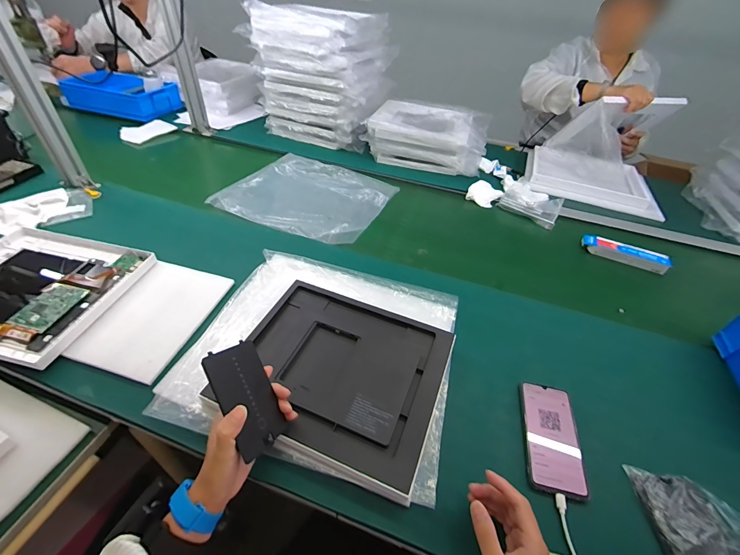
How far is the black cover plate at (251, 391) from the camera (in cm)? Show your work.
Edge pixels: (209, 351), (255, 459)
True span ≈ 13.5 cm
Span in pixels = sqrt((255 - 209)^2 + (459 - 351)^2) = 117 px
Focal length ≈ 340 px
Depth = focal length * true span / span in pixels = 340 * 13.5 / 117 = 39.2 cm
